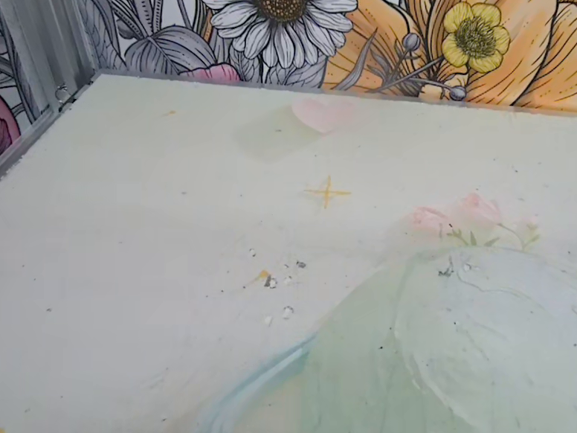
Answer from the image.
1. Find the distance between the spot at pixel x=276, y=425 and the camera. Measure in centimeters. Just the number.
22.1
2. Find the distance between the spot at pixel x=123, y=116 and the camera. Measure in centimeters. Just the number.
40.8
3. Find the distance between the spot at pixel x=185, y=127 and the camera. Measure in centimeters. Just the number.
39.6
